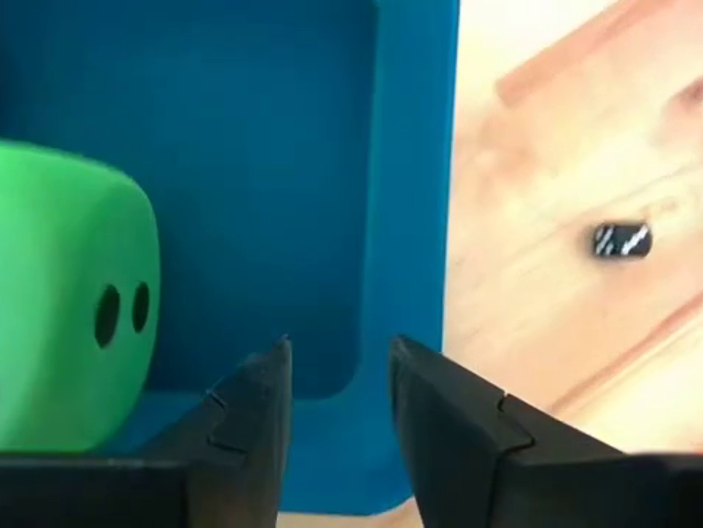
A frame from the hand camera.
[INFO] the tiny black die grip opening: 0.014 m
